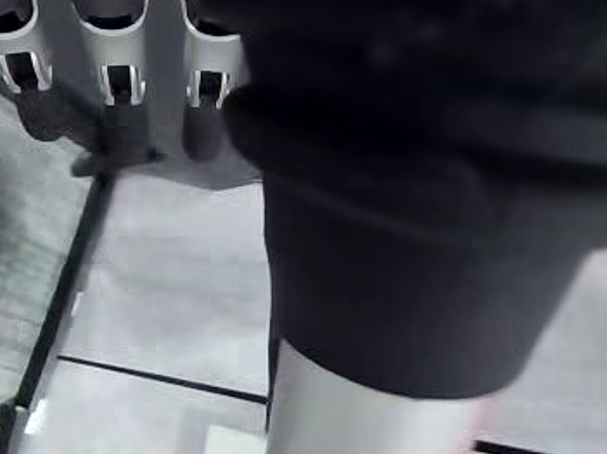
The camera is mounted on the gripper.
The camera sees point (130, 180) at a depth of 74 centimetres.
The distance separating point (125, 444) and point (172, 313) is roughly 14 centimetres.
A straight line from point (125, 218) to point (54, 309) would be 16 centimetres long.
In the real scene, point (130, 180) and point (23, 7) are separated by 67 centimetres, point to point.
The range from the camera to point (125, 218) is 71 centimetres.
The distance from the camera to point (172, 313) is 57 centimetres.
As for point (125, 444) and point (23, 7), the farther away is point (125, 444).
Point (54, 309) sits 65 centimetres from the camera.
